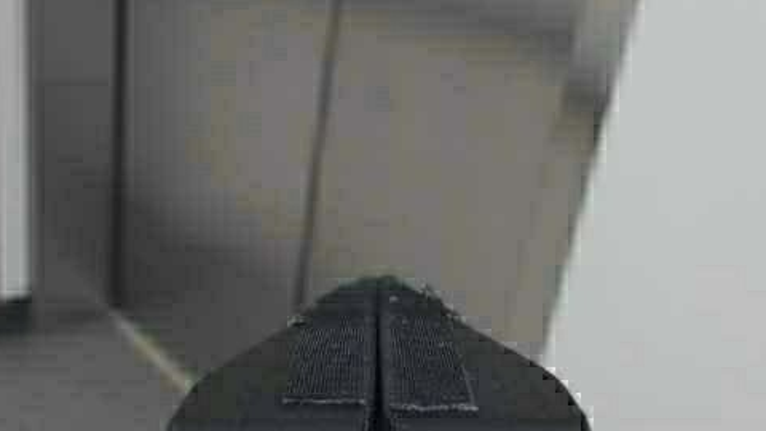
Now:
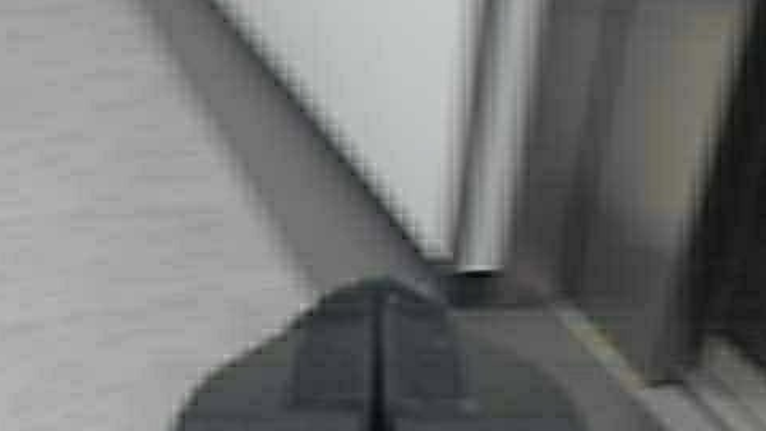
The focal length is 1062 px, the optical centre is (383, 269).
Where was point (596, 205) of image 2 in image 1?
[132, 211]
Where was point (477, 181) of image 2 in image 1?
[0, 201]
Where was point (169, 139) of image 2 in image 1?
out of view
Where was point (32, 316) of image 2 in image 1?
out of view
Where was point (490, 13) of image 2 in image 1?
out of view
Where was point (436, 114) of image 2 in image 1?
out of view
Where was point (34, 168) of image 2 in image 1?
out of view
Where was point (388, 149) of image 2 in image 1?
out of view
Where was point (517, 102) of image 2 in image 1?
[27, 114]
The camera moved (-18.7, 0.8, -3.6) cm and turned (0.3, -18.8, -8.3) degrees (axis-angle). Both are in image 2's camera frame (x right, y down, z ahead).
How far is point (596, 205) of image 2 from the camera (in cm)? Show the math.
Match in image 1: (132, 211)
Lens distortion: small
Without the rotation = (132, 211) rotated by (-0.3, 18.8, 8.3) degrees = (494, 208)
Shift in x = 494 - 596 = -102 px
Pixels from centre = 494 - 383 = 111 px
Depth = (focal length · move right - pixels from centre · move ahead) / shift = (1062 · (-18.7) - 111 · (-3.6)) / (-102) = (-19859.4 - (-399.6)) / (-102) = -19459.8 / (-102) = 190.8 cm
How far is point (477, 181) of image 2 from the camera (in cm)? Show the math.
Match in image 1: (0, 201)
Lens distortion: small
Without the rotation = (0, 201) rotated by (-0.3, 18.8, 8.3) degrees = (375, 183)
Shift in x = 375 - 477 = -102 px
Pixels from centre = 375 - 383 = -8 px
Depth = (focal length · move right - pixels from centre · move ahead) / shift = (1062 · (-18.7) - (-8) · (-3.6)) / (-102) = (-19859.4 - 28.8) / (-102) = -19888.2 / (-102) = 195.0 cm
